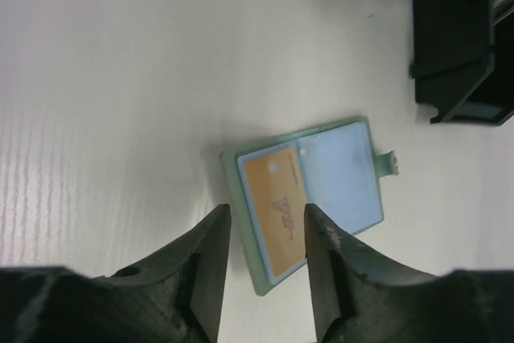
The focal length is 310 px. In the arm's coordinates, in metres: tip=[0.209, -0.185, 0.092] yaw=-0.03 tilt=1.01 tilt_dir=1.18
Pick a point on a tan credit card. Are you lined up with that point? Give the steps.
Tan credit card: pixel (273, 175)
Where the gripper would land if lowered straight down: (211, 201)
Gap right in the image ≈ 0.042 m
Gap up in the image ≈ 0.019 m
Image right, in the arm's axes = (cos(yaw), sin(yaw)) = (cos(-0.03), sin(-0.03)) = (1.000, -0.030)
Image up, in the arm's axes = (-sin(yaw), cos(yaw)) = (0.030, 1.000)
Move = gap right × image right + gap up × image up = 0.042 × (1.000, -0.030) + 0.019 × (0.030, 1.000) = (0.043, 0.018) m
New position = tip + move = (0.209, -0.185) + (0.043, 0.018) = (0.252, -0.167) m
Length of the move = √(0.043² + 0.018²) = 0.047 m
Lined up (within 0.02 m)? 0.047 ≥ 0.02, so no
